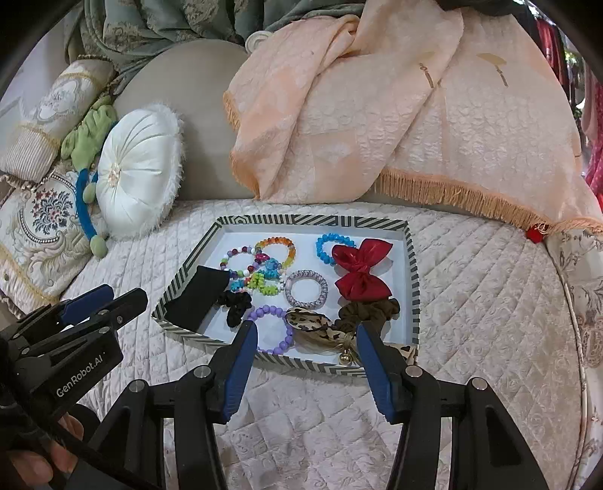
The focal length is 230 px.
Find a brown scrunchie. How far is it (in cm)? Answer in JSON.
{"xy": [377, 312], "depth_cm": 22.6}
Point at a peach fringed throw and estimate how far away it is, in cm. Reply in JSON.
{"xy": [426, 103], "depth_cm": 26.4}
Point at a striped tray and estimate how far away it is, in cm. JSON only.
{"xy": [231, 232], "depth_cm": 42.1}
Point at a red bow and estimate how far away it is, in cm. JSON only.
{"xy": [357, 286], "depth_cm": 26.7}
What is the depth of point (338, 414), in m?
0.190
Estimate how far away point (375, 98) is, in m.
0.297
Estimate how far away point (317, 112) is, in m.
0.353
